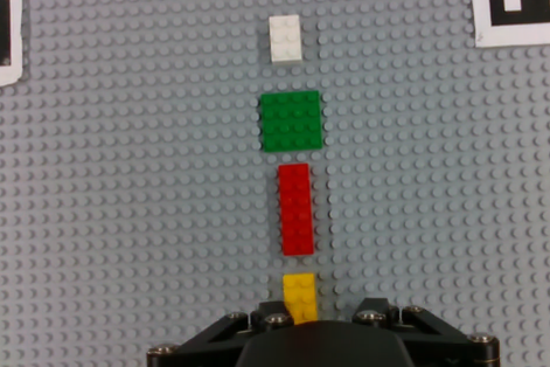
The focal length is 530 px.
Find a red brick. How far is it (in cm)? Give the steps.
Pixel: (297, 208)
Edge pixels: (293, 163), (298, 254)
Size in pixels = sqrt((298 - 293)^2 + (254 - 163)^2) = 91 px
Physical size ≈ 4.7 cm
Distance from the camera = focal length * physical size / size in pixels = 530 * 4.7 / 91 = 27.4 cm
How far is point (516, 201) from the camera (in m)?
0.279
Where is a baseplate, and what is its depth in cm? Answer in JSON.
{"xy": [124, 213], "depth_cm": 28.4}
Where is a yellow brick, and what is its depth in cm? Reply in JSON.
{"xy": [300, 292], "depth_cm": 27.2}
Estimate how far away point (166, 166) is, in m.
0.285
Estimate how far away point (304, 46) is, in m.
0.289
